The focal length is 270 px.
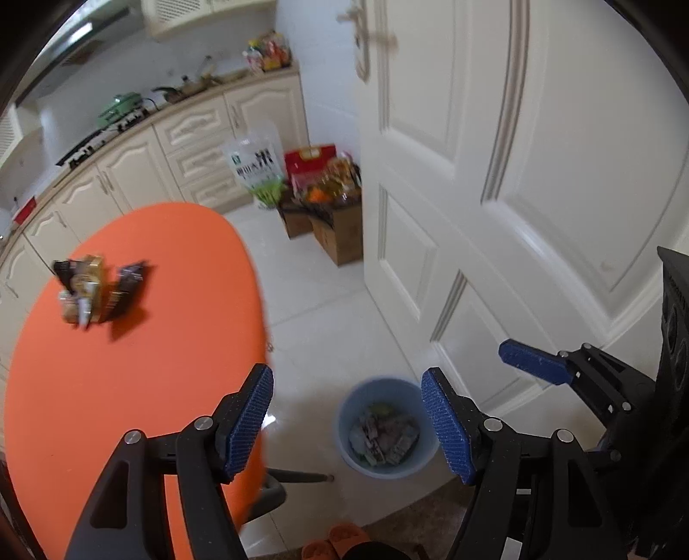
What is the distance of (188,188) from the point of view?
53.39 inches

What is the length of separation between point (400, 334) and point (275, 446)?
1.879 feet

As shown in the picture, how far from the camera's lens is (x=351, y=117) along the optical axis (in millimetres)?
892

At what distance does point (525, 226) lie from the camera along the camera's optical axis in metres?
0.27

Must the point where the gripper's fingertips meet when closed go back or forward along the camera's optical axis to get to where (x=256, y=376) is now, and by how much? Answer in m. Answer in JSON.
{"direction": "back", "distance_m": 0.023}

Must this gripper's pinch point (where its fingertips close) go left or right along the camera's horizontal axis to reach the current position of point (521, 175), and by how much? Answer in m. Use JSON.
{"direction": "right", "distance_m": 0.206}

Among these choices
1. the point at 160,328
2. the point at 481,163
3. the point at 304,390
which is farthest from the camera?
the point at 304,390

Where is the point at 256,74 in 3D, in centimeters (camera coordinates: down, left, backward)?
(-125.2, 48.2, -106.0)

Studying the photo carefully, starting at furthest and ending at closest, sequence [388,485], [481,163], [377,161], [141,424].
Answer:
[388,485]
[377,161]
[481,163]
[141,424]

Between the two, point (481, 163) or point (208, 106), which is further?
point (208, 106)

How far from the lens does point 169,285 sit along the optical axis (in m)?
0.24

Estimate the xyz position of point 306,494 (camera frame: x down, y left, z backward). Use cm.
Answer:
(60.0, 11.8, -69.3)

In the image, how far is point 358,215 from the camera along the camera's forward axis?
1.04 metres

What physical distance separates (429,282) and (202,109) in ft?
4.72

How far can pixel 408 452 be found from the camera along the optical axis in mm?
675

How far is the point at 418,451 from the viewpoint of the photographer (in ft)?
2.10

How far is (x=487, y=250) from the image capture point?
0.36m

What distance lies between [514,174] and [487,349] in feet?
1.06

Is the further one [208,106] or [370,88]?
[208,106]

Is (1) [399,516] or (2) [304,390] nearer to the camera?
(1) [399,516]

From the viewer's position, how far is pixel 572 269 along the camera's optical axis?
0.22 metres

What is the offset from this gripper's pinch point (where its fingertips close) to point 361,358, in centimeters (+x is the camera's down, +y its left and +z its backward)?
(17.1, -6.3, -84.8)

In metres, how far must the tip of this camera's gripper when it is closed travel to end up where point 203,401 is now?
0.11

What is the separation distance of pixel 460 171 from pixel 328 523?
939mm

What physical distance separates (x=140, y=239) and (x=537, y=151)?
20.14 inches

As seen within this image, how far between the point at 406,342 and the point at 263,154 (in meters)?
1.24

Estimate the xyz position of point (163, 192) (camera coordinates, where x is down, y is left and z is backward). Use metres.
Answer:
(-0.653, 1.082, -1.285)
